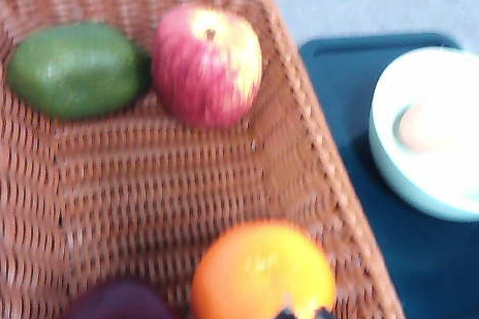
### The arm sets a ruler down so it separates the green avocado-like fruit seen at (81, 70) from the orange seen at (264, 267). Which side of the ruler is the orange seen at (264, 267) on in the image, right or left?
right

### Held up as a printed transparency and seen from its printed side, which side of the red apple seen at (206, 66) would the green avocado-like fruit seen at (81, 70) be on, left or right?
left

